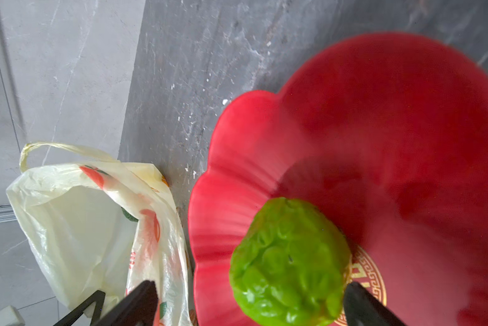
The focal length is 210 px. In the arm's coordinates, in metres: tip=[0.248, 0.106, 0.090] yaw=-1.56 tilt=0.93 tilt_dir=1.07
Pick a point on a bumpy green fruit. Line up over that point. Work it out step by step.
Bumpy green fruit: at (292, 255)
Spot straight below the gripper: (274, 276)
Error right in the picture ≈ 0.004 m
Error up in the picture ≈ 0.009 m
Picture right, in the arm's axes = (cos(yaw), sin(yaw)) = (cos(-1.56), sin(-1.56)) = (0.011, -1.000)
Picture up, in the arm's axes = (-sin(yaw), cos(yaw)) = (1.000, 0.011)
Move = error right · picture right + error up · picture up = 0.004 · (0.011, -1.000) + 0.009 · (1.000, 0.011) = (0.009, -0.004) m
Target = tip + move = (0.248, 0.106) + (0.009, -0.004) = (0.257, 0.102) m
Length of the move = √(0.009² + (-0.004)²) = 0.010 m
Lined up to begin with (within 0.02 m)? 0.010 < 0.02, so yes
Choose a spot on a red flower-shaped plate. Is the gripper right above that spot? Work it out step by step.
Red flower-shaped plate: at (389, 136)
Spot straight below the gripper: (274, 276)
Error right in the picture ≈ 0.038 m
Error up in the picture ≈ 0.065 m
Picture right, in the arm's axes = (cos(yaw), sin(yaw)) = (cos(-1.56), sin(-1.56)) = (0.011, -1.000)
Picture up, in the arm's axes = (-sin(yaw), cos(yaw)) = (1.000, 0.011)
Move = error right · picture right + error up · picture up = 0.038 · (0.011, -1.000) + 0.065 · (1.000, 0.011) = (0.065, -0.037) m
Target = tip + move = (0.248, 0.106) + (0.065, -0.037) = (0.313, 0.069) m
Length of the move = √(0.065² + (-0.037)²) = 0.075 m
Lined up (within 0.02 m)? 0.075 ≥ 0.02, so no
